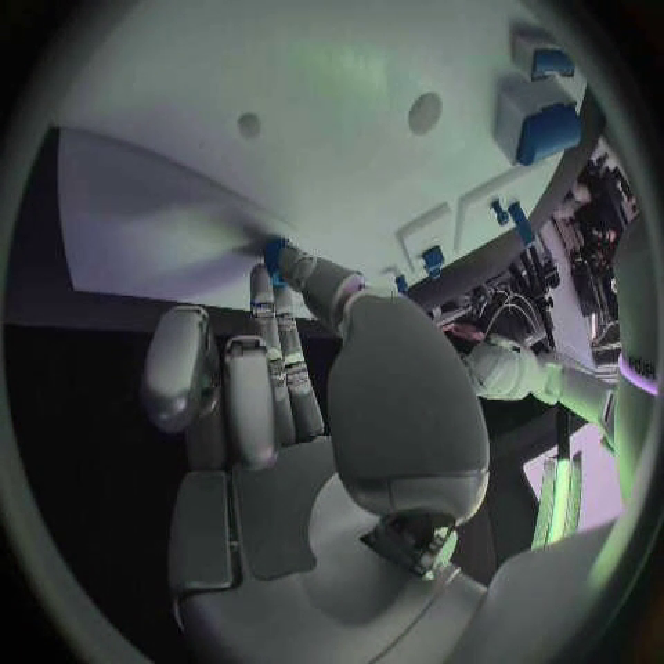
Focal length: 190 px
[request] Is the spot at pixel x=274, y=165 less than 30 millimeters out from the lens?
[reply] Nope.
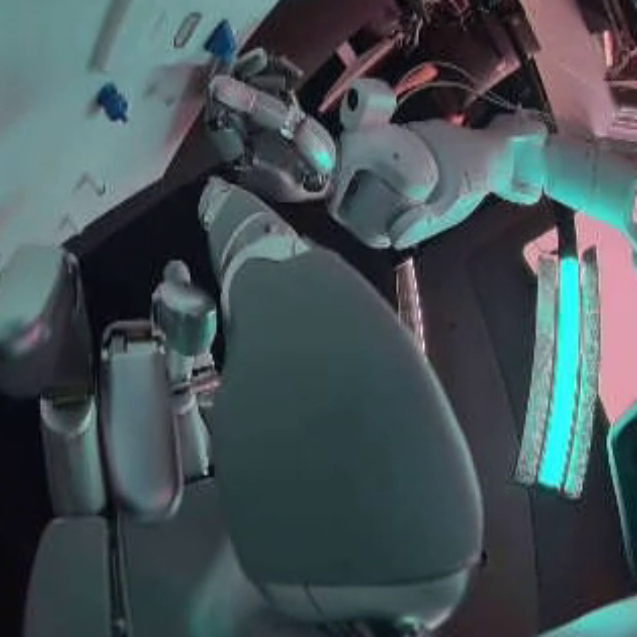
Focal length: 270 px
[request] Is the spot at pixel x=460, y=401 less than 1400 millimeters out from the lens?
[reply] Nope.
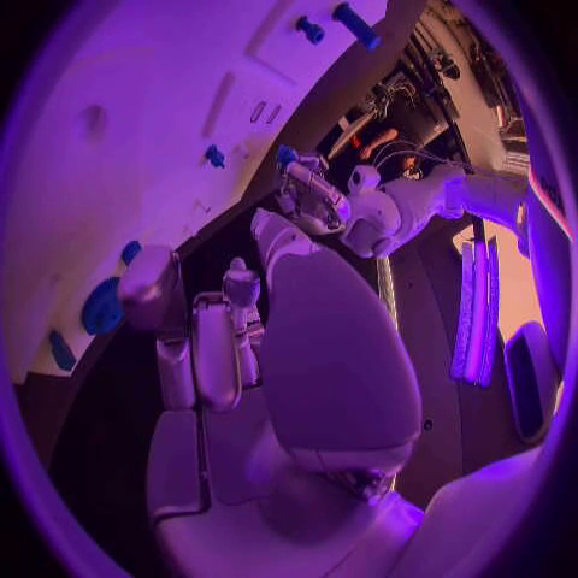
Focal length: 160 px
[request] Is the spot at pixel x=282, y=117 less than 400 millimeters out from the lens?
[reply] Yep.
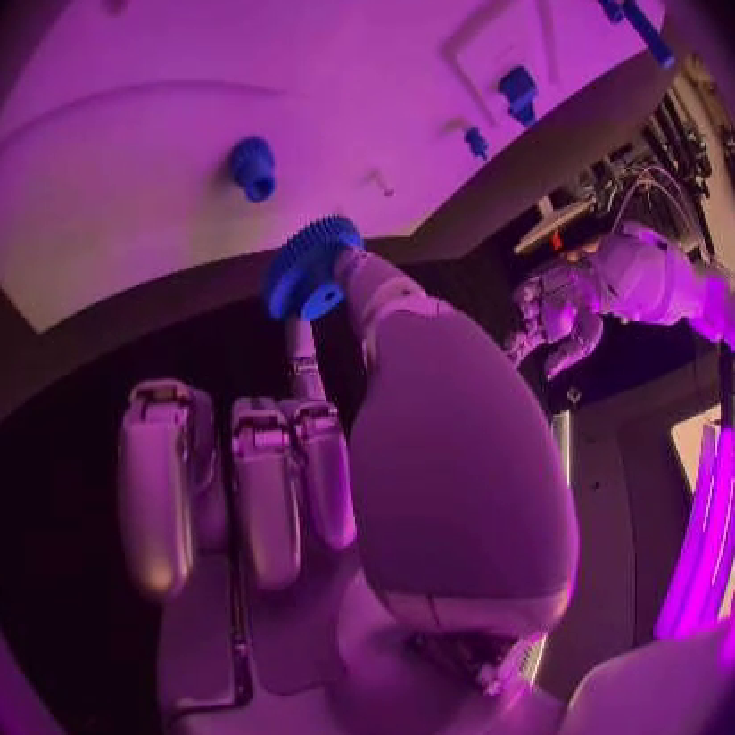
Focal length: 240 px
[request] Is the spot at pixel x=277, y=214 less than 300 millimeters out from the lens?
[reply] Yep.
